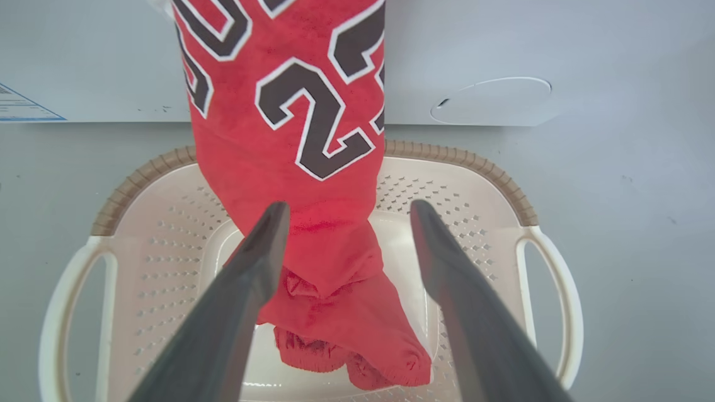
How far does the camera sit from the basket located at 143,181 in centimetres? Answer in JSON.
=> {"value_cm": 19.5}
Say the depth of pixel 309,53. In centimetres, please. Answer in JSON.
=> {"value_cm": 13.7}
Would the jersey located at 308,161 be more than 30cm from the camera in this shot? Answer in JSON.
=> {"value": false}
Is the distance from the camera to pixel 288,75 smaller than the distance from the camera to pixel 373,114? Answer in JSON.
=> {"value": true}
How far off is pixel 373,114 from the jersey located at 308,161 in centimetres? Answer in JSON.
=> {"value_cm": 4.9}
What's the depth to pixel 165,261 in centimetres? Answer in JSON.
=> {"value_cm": 24.9}
